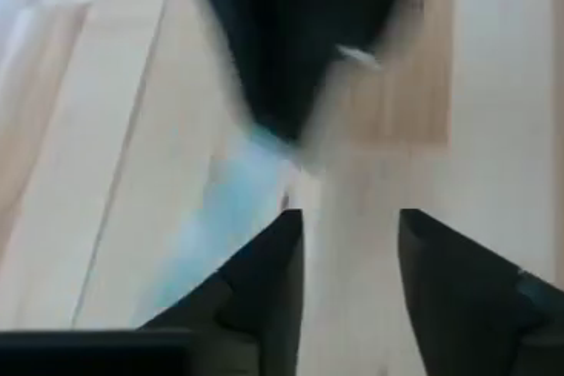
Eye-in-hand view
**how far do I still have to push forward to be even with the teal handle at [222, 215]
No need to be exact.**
around 0.07 m

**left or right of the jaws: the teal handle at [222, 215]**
left

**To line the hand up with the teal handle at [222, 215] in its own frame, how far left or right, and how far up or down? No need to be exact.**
left 0.04 m, down 0.03 m

